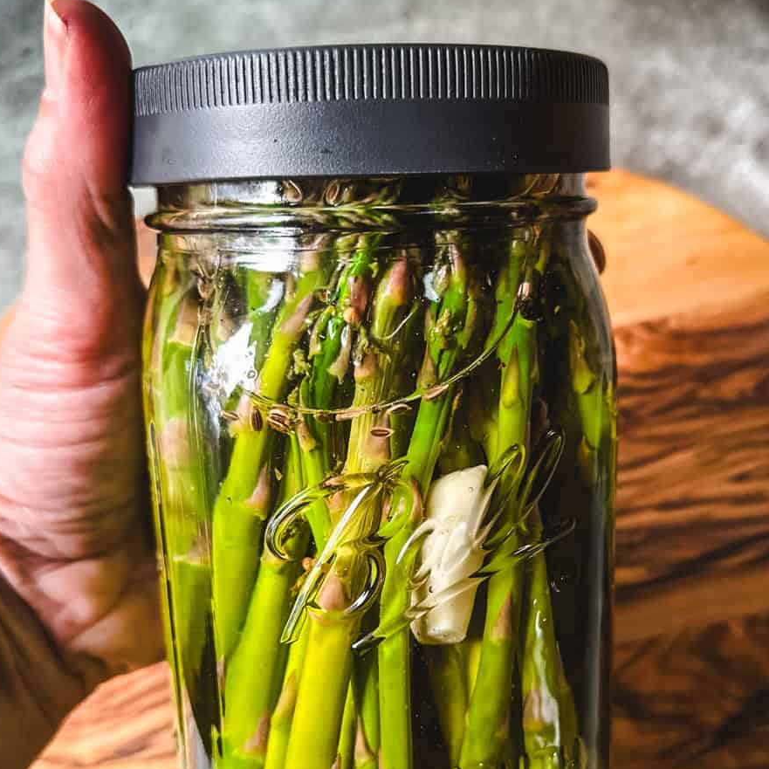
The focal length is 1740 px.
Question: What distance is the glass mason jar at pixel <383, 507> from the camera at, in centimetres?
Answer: 33.0

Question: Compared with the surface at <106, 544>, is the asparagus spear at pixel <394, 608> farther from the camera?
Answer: No

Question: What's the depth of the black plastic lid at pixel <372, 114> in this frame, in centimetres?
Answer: 30.9

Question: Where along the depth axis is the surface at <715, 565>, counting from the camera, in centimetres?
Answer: 44.4

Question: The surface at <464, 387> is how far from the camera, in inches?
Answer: 12.9

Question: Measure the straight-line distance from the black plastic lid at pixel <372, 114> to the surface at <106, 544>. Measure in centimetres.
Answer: 15.1

